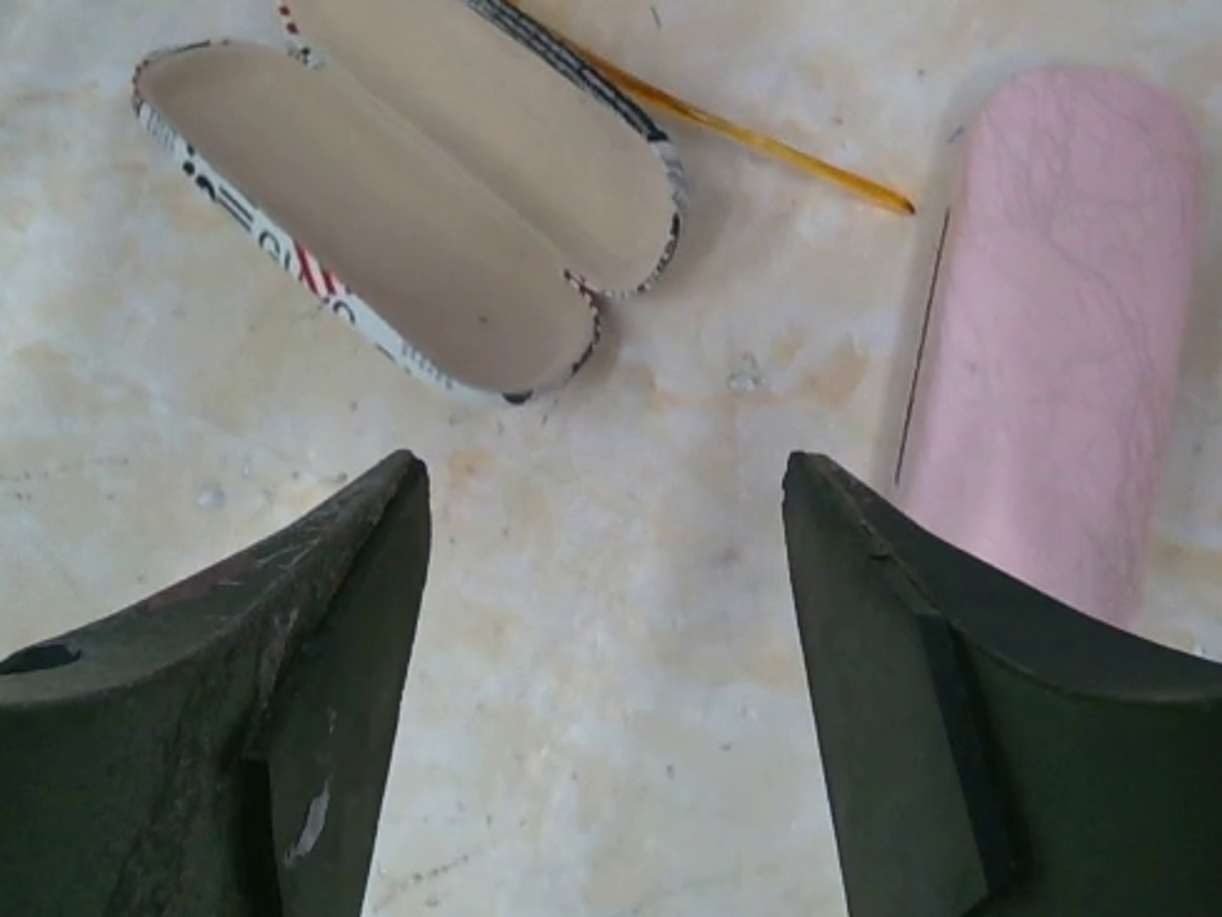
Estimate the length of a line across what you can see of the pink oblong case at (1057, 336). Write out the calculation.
True size: about 6.0 cm
Edges: (932, 312), (1177, 359)
Apparent size = sqrt((1177 - 932)^2 + (359 - 312)^2) = 249 px
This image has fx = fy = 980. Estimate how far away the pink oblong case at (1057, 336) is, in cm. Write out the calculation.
Depth = focal length * true size / apparent size = 980 * 6.0 / 249 = 23.6 cm
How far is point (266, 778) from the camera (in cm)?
8.0
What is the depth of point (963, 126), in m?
0.287
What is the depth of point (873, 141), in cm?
29.1
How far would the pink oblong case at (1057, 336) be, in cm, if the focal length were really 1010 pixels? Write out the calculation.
Depth = focal length * true size / apparent size = 1010 * 6.0 / 249 = 24.3 cm
